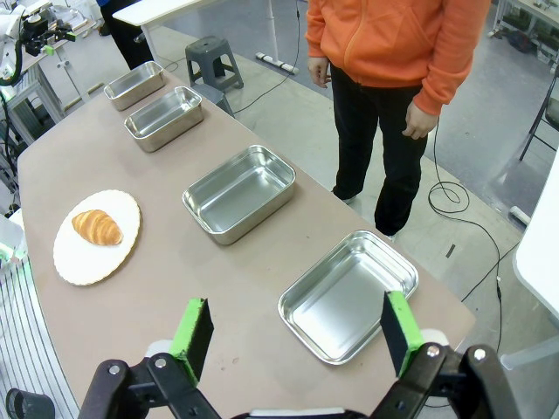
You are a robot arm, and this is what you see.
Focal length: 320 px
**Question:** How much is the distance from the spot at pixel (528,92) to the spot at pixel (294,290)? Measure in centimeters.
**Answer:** 286.3

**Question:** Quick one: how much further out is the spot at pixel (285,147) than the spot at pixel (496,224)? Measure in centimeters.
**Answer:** 44.8

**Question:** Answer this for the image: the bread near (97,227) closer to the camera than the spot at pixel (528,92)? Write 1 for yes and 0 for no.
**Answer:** 1

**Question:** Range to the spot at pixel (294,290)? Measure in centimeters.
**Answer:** 43.9

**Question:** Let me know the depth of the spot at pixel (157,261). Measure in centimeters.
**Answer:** 53.0

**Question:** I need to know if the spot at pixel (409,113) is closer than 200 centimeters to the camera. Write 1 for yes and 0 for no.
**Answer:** 1

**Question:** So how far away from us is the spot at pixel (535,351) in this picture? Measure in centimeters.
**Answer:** 57.0

